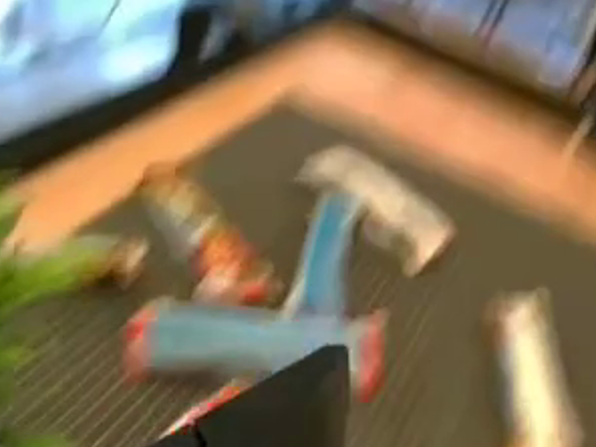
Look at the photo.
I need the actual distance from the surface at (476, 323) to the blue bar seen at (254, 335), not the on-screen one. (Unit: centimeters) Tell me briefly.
They're about 14.8 cm apart.

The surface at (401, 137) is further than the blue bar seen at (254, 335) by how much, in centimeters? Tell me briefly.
23.3 cm farther.

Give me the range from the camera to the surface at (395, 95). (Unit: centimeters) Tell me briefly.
The camera is 65.1 cm from the surface at (395, 95).

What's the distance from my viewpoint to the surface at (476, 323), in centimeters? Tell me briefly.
41.0 cm.

